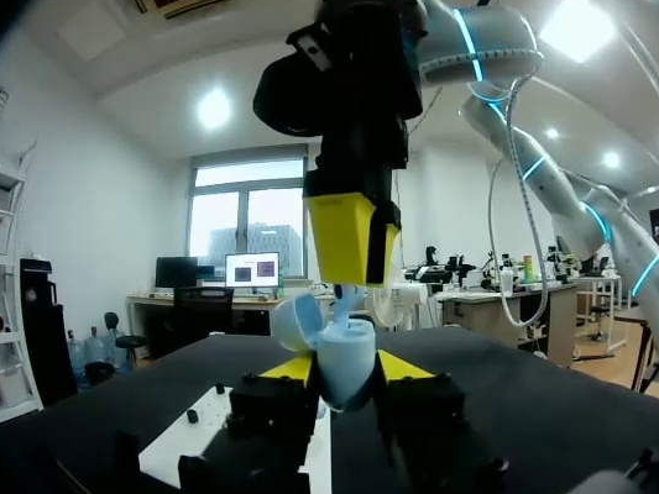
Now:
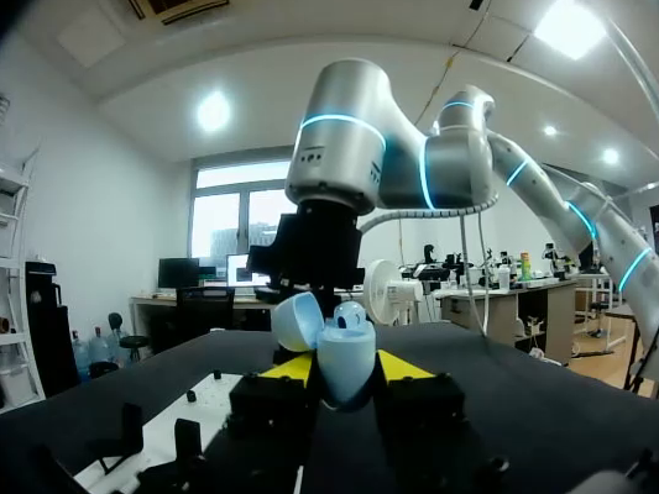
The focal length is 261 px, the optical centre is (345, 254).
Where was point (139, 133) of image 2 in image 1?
[138, 130]
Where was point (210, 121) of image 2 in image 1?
[211, 118]
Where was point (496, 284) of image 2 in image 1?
[498, 287]
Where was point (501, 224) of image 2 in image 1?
[501, 226]
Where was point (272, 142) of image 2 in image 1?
[273, 141]
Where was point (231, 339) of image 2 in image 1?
[232, 343]
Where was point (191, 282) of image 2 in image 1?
[188, 281]
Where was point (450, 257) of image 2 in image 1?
[452, 259]
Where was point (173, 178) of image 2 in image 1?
[172, 176]
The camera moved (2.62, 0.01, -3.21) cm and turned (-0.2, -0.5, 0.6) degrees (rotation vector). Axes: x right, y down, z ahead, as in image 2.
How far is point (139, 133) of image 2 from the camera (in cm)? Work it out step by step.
In image 1: (138, 130)
Lens distortion: too large to triangulate
Estimated depth ~ 187.0 cm
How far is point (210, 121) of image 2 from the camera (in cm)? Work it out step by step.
In image 1: (211, 118)
Lens distortion: too large to triangulate
Estimated depth ~ 207.4 cm
